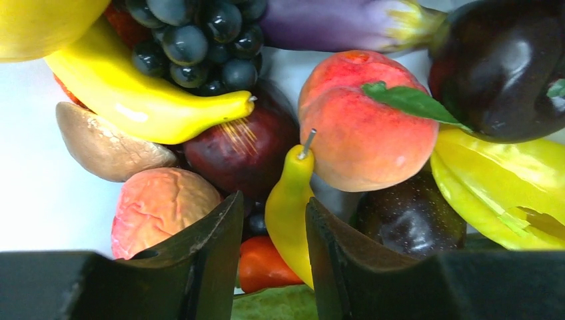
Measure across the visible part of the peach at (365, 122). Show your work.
Actual span ≈ 6.9 cm
Opposite edges: (341, 52), (388, 186)
Apparent span = √((388 - 341)² + (186 - 52)²) = 142 px
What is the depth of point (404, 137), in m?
0.12
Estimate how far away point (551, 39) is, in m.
0.10
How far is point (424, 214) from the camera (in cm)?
15.4
